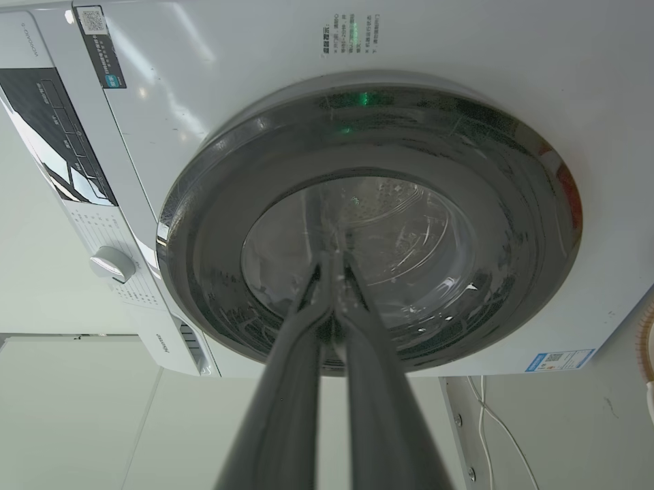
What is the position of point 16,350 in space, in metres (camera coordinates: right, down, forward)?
(-1.410, 0.482, 1.486)

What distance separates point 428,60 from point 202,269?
0.32 m

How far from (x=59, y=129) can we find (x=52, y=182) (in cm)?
8.1

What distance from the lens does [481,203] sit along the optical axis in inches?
13.17

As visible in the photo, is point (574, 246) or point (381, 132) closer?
point (381, 132)

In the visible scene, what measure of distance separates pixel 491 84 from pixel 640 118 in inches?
6.85

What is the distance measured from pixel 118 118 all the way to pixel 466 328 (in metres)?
0.51

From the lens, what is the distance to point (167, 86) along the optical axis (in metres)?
0.30

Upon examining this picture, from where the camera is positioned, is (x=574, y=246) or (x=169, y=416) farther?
(x=169, y=416)

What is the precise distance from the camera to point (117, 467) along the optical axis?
1.18 m

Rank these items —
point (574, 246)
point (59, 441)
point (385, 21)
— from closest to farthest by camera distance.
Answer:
point (385, 21) < point (574, 246) < point (59, 441)

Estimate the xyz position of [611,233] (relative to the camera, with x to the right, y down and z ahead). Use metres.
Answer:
(0.369, -0.015, 0.427)

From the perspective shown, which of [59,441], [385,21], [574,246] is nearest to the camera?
[385,21]

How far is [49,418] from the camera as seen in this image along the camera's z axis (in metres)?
1.30

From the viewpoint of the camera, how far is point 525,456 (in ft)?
2.88

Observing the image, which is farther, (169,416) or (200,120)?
(169,416)

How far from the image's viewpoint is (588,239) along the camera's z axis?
43.0cm

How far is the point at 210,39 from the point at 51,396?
5.577 ft

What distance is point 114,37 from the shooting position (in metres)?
0.28

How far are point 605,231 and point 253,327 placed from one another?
49.0cm

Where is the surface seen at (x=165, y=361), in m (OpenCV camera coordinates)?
(-0.289, 0.208, 0.603)

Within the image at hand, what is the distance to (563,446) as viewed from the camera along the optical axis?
72.8 cm

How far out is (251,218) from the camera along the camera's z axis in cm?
35.0
